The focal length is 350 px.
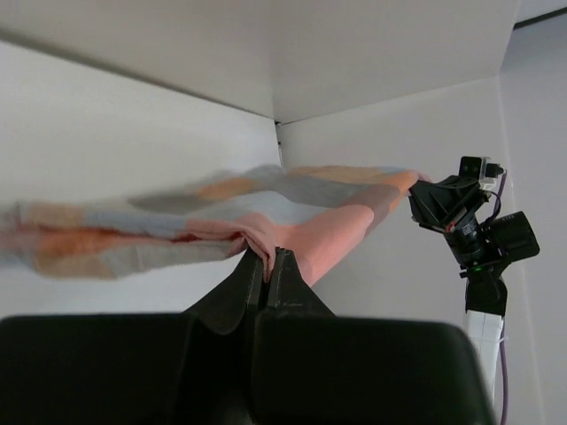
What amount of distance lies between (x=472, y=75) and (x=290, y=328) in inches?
36.00

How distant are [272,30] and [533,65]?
0.631m

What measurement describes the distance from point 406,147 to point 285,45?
19.34 inches

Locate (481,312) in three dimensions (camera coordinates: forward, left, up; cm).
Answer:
(57.8, -33.2, -16.2)

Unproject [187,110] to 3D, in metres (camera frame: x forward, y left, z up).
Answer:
(0.671, 0.186, 0.204)

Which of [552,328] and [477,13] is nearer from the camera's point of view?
[477,13]

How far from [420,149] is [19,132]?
2.667 feet

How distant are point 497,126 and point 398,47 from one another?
0.379 m

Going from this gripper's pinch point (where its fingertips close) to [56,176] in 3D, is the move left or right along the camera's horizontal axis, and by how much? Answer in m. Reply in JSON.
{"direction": "left", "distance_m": 0.280}

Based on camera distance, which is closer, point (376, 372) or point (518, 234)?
point (376, 372)

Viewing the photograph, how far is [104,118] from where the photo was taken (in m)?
0.511

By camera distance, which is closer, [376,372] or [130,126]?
[376,372]

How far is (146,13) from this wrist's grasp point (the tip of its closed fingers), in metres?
0.383

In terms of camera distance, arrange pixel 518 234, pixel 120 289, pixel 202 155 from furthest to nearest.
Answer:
pixel 202 155 → pixel 518 234 → pixel 120 289

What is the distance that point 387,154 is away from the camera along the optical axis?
0.918 meters

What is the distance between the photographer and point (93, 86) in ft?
1.649

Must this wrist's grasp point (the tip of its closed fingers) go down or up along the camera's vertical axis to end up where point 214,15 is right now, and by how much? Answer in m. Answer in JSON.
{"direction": "up", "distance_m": 0.259}

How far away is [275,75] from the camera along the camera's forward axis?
0.644m

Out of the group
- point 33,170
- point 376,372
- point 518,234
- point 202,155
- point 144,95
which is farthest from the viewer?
point 202,155

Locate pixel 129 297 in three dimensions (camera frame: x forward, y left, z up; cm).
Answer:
(50.1, 22.3, -11.8)

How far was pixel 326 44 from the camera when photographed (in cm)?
53.7

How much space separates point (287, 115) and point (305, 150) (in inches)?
4.89

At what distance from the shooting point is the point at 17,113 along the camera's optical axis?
0.409 metres

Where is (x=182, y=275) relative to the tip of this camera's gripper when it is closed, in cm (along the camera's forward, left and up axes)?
(44.3, 16.7, -8.6)

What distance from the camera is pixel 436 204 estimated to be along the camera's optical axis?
1.719ft

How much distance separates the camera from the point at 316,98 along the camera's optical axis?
2.701 ft

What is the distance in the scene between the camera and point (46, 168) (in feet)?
1.394
